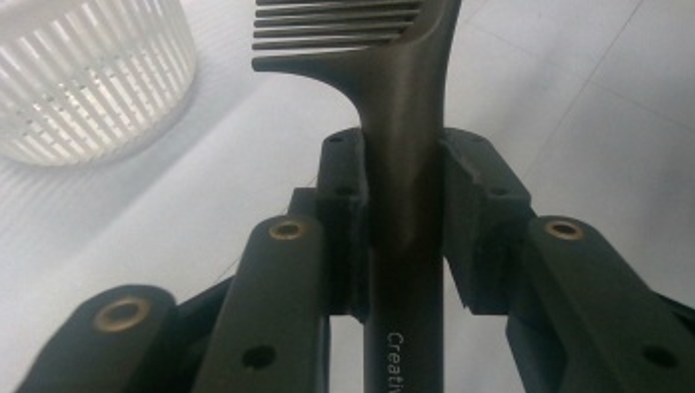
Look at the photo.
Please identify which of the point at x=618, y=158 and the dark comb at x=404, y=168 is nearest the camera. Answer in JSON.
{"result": "dark comb at x=404, y=168"}

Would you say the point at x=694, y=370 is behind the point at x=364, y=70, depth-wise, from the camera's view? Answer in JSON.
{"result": false}

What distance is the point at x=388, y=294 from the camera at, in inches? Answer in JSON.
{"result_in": 3.8}

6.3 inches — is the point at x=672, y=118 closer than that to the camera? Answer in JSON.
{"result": false}

